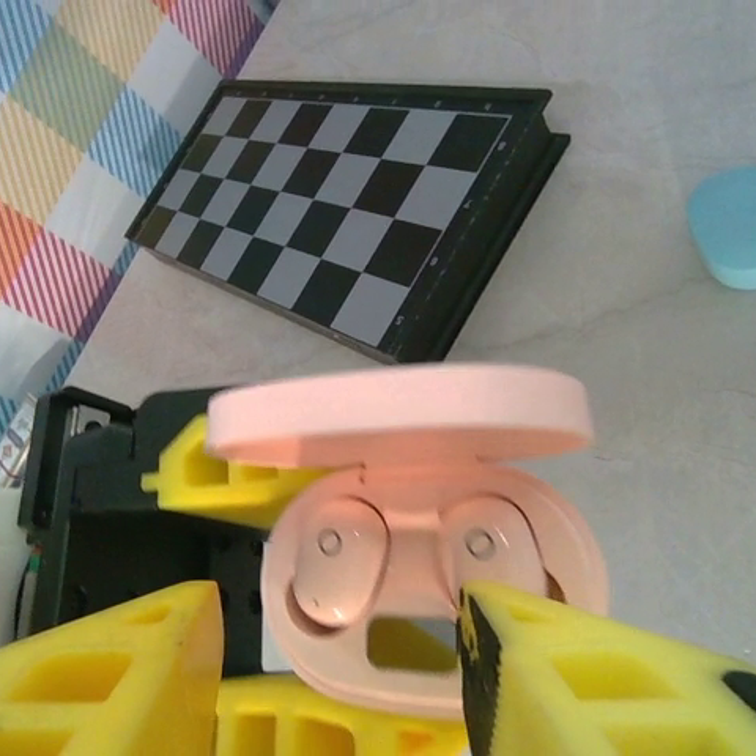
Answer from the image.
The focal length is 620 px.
Which side of the pink case seen at 418,515 are the jaws on in the picture, left or right? left
Imagine sliding the earbud seen at 344,536 to where the pink case seen at 418,515 is: how far left/right, up/down and forward/back does it go, by the camera's axes? Answer in centimetres. 1.3 to the right, then 0.4 up, then 0.4 back
